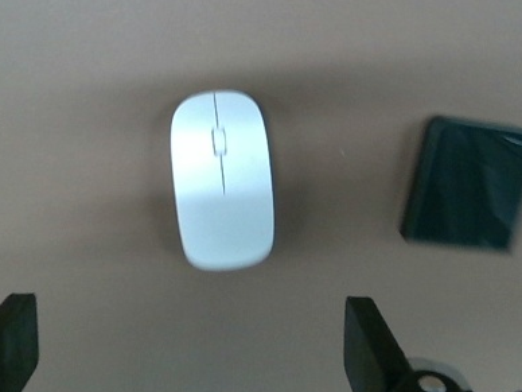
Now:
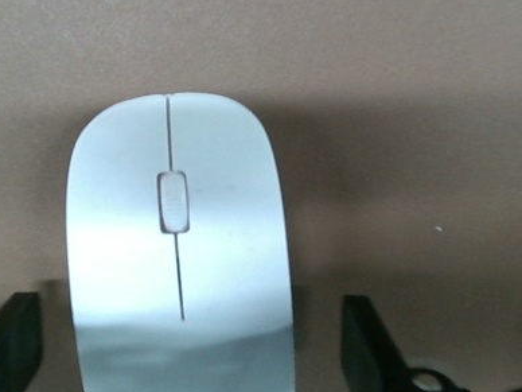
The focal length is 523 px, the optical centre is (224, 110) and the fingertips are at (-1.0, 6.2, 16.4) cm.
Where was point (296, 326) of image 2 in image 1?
[274, 202]
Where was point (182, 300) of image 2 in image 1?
[224, 185]
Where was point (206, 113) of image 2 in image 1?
[232, 102]
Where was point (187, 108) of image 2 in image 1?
[223, 99]
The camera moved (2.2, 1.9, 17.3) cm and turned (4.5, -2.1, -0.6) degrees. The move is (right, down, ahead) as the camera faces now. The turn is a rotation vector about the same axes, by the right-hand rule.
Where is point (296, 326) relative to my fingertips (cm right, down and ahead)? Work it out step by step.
Match in image 1: (274, 202)
Lens distortion: small
Without the rotation = (274, 202) rotated by (-4.5, 2.1, 0.6) degrees = (293, 246)
Parallax in y = 246 - 326 = -80 px
Pixels from centre = 246 - 110 = 136 px
Depth = (focal length * move down - pixels from centre * move ahead) / parallax = (523 * 1.9 - 136 * 17.3) / (-80) = (993.7 - 2352.8) / (-80) = -1359.1 / (-80) = 17.0 cm
Right of the camera = (x - centre x) * depth / focal length = (296 - 224) * 17.0 / 523 = 2.3 cm
Down from the camera = (y - centre y) * depth / focal length = (326 - 110) * 17.0 / 523 = 7.0 cm
Offset = (right, down, depth) - fingertips = (2.3, 7.0, 17.0) - (-1.0, 6.2, 16.4) = (3.3, 0.8, 0.6) cm
Is that point where the fingertips would close? maybe
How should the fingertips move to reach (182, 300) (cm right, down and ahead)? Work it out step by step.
Match in image 1: (224, 185)
Lens distortion: small
Without the rotation = (224, 185) rotated by (-4.5, 2.1, 0.6) degrees = (242, 228)
Parallax in y = 228 - 300 = -72 px
Pixels from centre = 228 - 110 = 118 px
Depth = (focal length * move down - pixels from centre * move ahead) / parallax = (523 * 1.9 - 118 * 17.3) / (-72) = (993.7 - 2041.4) / (-72) = -1047.7 / (-72) = 14.6 cm
Right of the camera = (x - centre x) * depth / focal length = (182 - 224) * 14.6 / 523 = -1.2 cm
Down from the camera = (y - centre y) * depth / focal length = (300 - 110) * 14.6 / 523 = 5.3 cm
Offset = (right, down, depth) - fingertips = (-1.2, 5.3, 14.6) - (-1.0, 6.2, 16.4) = (-0.2, -0.9, -1.8) cm
Is that point where the fingertips would close? maybe
